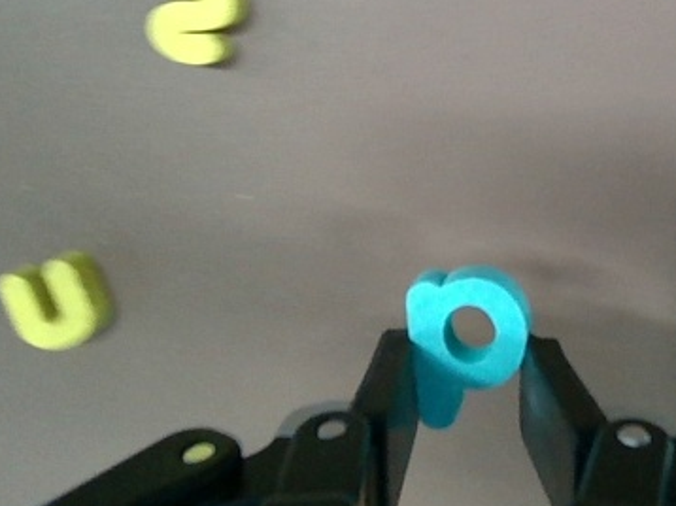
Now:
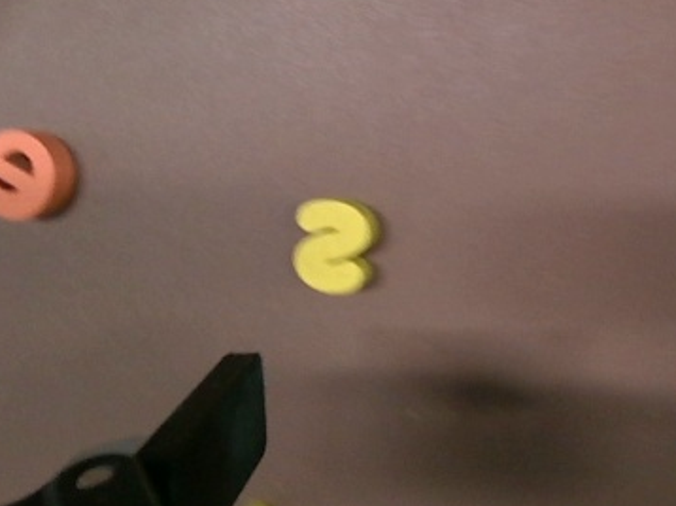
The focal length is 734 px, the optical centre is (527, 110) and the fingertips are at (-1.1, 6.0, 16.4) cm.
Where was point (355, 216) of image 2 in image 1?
out of view
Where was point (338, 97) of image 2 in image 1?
out of view
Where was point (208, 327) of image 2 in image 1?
[44, 70]
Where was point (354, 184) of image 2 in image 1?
out of view
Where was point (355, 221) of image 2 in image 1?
out of view
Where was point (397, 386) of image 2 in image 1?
[232, 168]
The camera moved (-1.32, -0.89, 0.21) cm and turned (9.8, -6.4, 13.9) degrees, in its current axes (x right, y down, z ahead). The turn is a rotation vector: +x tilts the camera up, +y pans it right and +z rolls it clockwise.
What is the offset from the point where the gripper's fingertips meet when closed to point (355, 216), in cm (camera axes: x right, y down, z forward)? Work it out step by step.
In image 1: out of view, so can't triangulate
Depth ≈ 19.5 cm
Right of the camera = (x − centre x) × depth ÷ focal length = (355 − 527) × 19.5 ÷ 734 = -4.6 cm
Down from the camera = (y − centre y) × depth ÷ focal length = (216 − 110) × 19.5 ÷ 734 = 2.8 cm
Offset = (right, down, depth) − fingertips = (-4.6, 2.8, 19.5) − (-1.1, 6.0, 16.4) = (-3.5, -3.2, 3.1) cm
Would closing now pinch that exact spot? no
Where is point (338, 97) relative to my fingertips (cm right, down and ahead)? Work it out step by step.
In image 1: out of view, so can't triangulate
Depth ≈ 20.3 cm
Right of the camera = (x − centre x) × depth ÷ focal length = (338 − 527) × 20.3 ÷ 734 = -5.2 cm
Down from the camera = (y − centre y) × depth ÷ focal length = (97 − 110) × 20.3 ÷ 734 = -0.4 cm
Offset = (right, down, depth) − fingertips = (-5.2, -0.4, 20.3) − (-1.1, 6.0, 16.4) = (-4.1, -6.4, 3.9) cm
Would closing now pinch that exact spot? no
